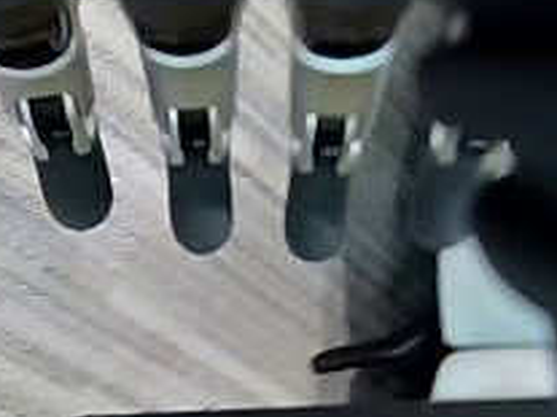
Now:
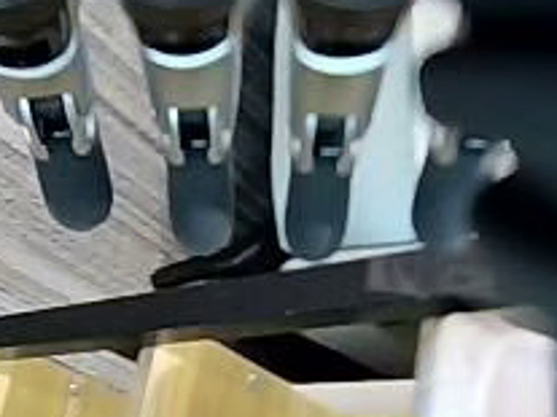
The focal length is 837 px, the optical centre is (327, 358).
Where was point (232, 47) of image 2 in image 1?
on the gripper
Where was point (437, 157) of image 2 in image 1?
on the gripper
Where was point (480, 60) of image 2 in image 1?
on the gripper
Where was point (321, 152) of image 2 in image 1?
on the gripper
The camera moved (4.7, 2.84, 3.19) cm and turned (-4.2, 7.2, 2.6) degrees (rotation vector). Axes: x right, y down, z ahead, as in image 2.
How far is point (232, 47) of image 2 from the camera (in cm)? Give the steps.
In image 1: it moves with the camera, so can't triangulate
Depth by eye ~ 14.2 cm
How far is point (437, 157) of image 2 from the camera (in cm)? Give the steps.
In image 1: it moves with the camera, so can't triangulate
Depth by eye ~ 14.0 cm
